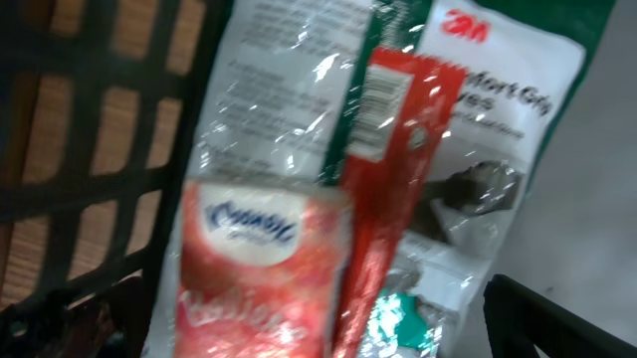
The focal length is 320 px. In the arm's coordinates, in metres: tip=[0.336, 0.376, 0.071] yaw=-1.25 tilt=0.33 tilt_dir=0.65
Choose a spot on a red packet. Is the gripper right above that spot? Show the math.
Red packet: at (412, 83)
Spot straight below the gripper: (320, 278)
Error right in the picture ≈ 0.030 m
Error up in the picture ≈ 0.065 m
Picture right, in the arm's axes = (cos(yaw), sin(yaw)) = (cos(-1.25), sin(-1.25)) = (0.315, -0.949)
Picture up, in the arm's axes = (-sin(yaw), cos(yaw)) = (0.949, 0.315)
Move = error right * picture right + error up * picture up = 0.030 * (0.315, -0.949) + 0.065 * (0.949, 0.315) = (0.071, -0.008) m
New position = tip + move = (0.336, 0.376) + (0.071, -0.008) = (0.407, 0.368) m
Length of the move = sqrt(0.071^2 + (-0.008)^2) = 0.071 m
Lined up (within 0.02 m)? 0.071 >= 0.02, so no
